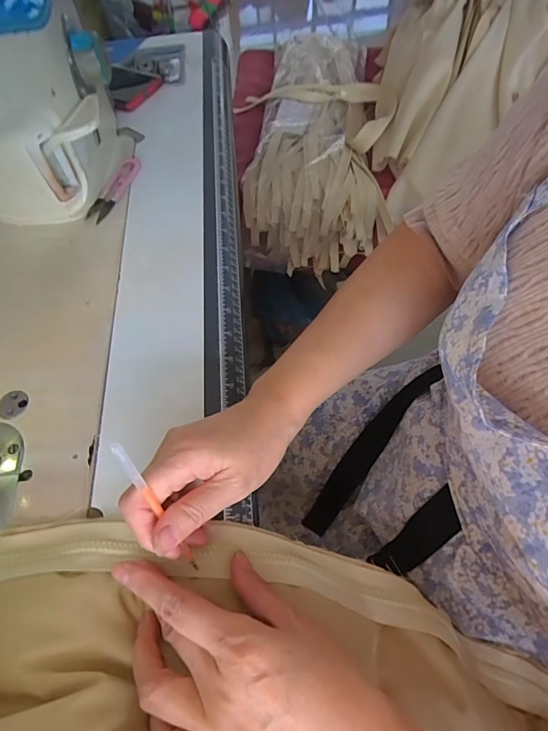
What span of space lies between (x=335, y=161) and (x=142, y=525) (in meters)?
0.680

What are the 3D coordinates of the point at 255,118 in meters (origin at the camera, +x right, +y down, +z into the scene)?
(-0.036, -0.481, 0.816)

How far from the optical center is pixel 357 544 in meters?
0.496

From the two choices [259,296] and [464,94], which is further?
[259,296]

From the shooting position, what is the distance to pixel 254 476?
25.5 centimetres

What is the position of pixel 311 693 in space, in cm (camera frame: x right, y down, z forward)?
(1.8, 15.2, 19.4)

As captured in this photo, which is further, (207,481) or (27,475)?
(27,475)

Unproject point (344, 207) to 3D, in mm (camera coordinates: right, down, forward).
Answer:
(119, -265, 701)

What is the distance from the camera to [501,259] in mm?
232

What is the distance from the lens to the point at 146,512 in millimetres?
232

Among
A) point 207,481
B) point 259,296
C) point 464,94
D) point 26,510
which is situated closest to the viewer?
point 207,481

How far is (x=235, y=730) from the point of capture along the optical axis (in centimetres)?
19.6

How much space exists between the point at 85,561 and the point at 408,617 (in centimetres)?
22.3

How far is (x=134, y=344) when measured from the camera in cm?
36.0

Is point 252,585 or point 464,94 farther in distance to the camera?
point 464,94

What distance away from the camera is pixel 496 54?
713 mm

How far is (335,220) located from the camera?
0.701m

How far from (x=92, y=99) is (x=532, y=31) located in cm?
77.9

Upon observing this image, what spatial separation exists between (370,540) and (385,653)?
0.663ft

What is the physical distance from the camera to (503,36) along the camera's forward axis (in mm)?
717

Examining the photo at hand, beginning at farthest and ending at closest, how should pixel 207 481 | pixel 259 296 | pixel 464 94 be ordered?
pixel 259 296 → pixel 464 94 → pixel 207 481

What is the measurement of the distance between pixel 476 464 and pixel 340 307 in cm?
15.4

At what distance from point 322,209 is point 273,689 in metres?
0.655
